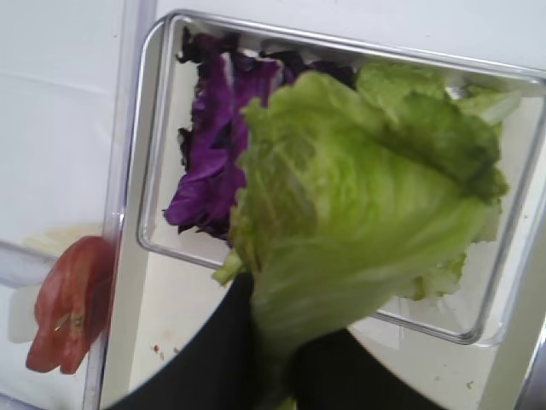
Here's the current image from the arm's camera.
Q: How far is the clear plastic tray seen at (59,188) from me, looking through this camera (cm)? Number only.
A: 30
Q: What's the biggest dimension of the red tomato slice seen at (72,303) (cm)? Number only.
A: 8
